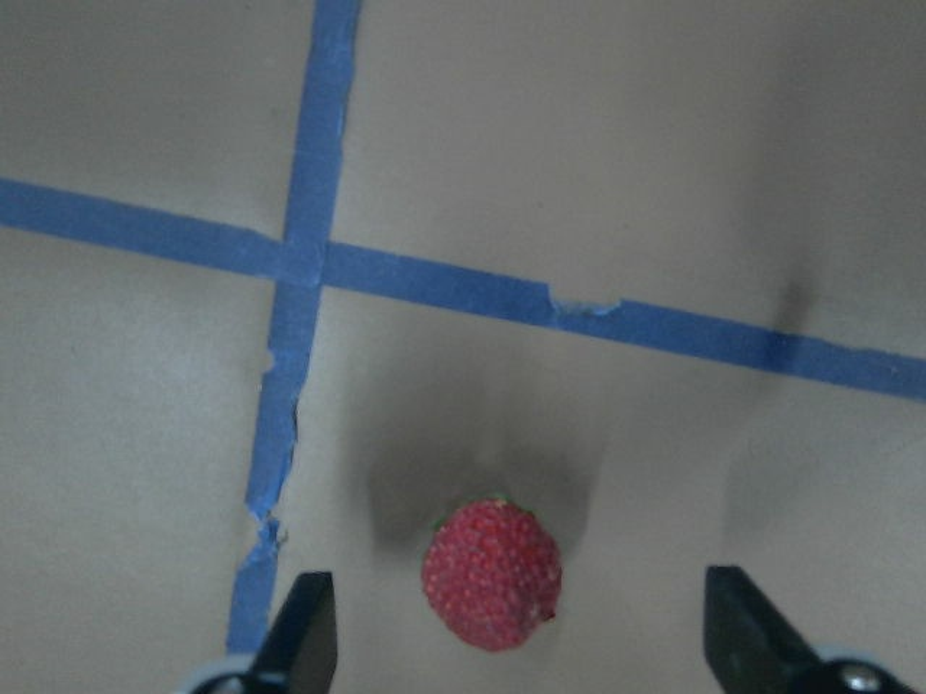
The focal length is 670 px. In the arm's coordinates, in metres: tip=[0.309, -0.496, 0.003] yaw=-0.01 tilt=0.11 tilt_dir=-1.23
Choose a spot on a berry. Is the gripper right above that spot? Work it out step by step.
Berry: pixel (489, 571)
Going straight down, the gripper lands at: (516, 591)
Error right in the picture ≈ -0.007 m
Error up in the picture ≈ 0.017 m
Picture right, in the arm's axes = (cos(yaw), sin(yaw)) = (cos(-0.01), sin(-0.01)) = (1.000, -0.010)
Picture up, in the arm's axes = (-sin(yaw), cos(yaw)) = (0.010, 1.000)
Move = error right × picture right + error up × picture up = -0.007 × (1.000, -0.010) + 0.017 × (0.010, 1.000) = (-0.007, 0.017) m
New position = tip + move = (0.309, -0.496) + (-0.007, 0.017) = (0.302, -0.479) m
Distance to move = √((-0.007)² + 0.017²) = 0.018 m
Lined up (within 0.02 m)? 0.018 < 0.02, so yes
